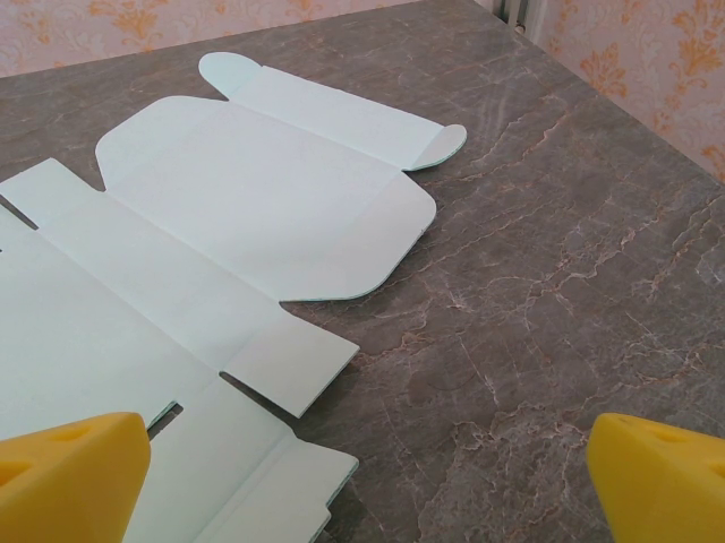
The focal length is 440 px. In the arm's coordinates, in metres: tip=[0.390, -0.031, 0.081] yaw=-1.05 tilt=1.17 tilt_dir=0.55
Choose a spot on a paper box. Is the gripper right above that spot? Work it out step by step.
Paper box: at (261, 192)
Spot straight below the gripper: (383, 510)
Error right in the picture ≈ -0.064 m
Error up in the picture ≈ 0.162 m
Picture right, in the arm's axes = (cos(yaw), sin(yaw)) = (cos(-1.05), sin(-1.05)) = (0.498, -0.867)
Picture up, in the arm's axes = (-sin(yaw), cos(yaw)) = (0.867, 0.498)
Move = error right · picture right + error up · picture up = -0.064 · (0.498, -0.867) + 0.162 · (0.867, 0.498) = (0.109, 0.136) m
Target = tip + move = (0.390, -0.031) + (0.109, 0.136) = (0.499, 0.105) m
Length of the move = √(0.109² + 0.136²) = 0.174 m
Lined up (within 0.02 m)? 0.174 ≥ 0.02, so no
